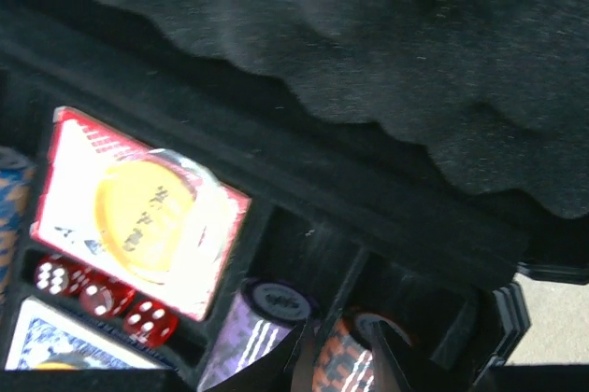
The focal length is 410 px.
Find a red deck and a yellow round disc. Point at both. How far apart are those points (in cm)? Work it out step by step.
Red deck: at (72, 183), depth ~ 18.0 cm
Yellow round disc: at (144, 219), depth ~ 17.0 cm
Offset across the image ~ 4.1 cm
Depth offset = 18.0 - 17.0 = 1.0 cm
Distance = sqrt(offset across the image**2 + depth offset**2) = sqrt(4.1**2 + 1.0**2) = 4.2 cm
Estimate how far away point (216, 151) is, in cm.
14.0
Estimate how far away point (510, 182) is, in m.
0.13
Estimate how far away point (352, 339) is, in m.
0.16
